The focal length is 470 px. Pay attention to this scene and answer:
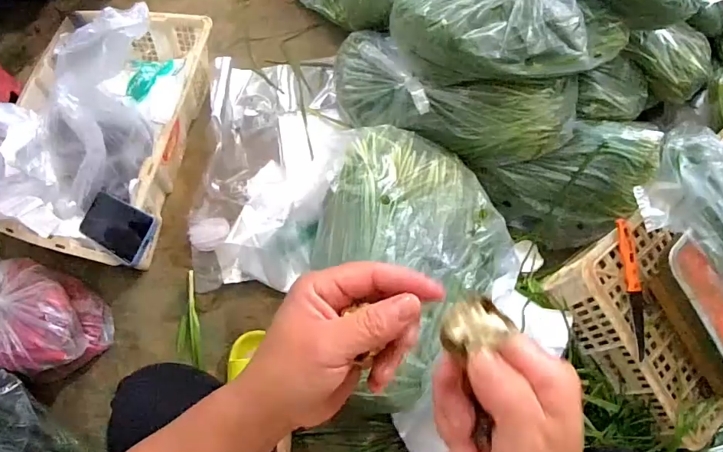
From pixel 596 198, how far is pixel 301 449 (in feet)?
2.107

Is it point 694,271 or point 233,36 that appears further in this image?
point 233,36

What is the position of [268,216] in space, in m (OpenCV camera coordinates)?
(-0.143, -0.014, 0.716)

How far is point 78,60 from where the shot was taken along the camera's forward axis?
517mm

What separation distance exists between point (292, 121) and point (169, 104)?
242mm

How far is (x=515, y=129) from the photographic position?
0.691 m

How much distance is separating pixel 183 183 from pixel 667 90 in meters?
0.985

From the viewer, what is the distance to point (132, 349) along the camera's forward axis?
0.697 m

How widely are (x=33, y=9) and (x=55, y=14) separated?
6.8cm

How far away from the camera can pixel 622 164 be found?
73.0cm

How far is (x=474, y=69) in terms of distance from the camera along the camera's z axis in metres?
0.661

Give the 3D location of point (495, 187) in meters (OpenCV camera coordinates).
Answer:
(0.222, -0.062, 0.754)

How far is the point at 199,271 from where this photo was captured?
2.498 ft

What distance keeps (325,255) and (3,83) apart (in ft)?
2.774

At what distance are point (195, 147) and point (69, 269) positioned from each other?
0.325 metres

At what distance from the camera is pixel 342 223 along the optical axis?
66.8 cm

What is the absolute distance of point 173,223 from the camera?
77.5 centimetres

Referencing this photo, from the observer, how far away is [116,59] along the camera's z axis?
2.048ft

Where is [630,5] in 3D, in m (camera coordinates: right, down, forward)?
(0.427, -0.341, 0.593)
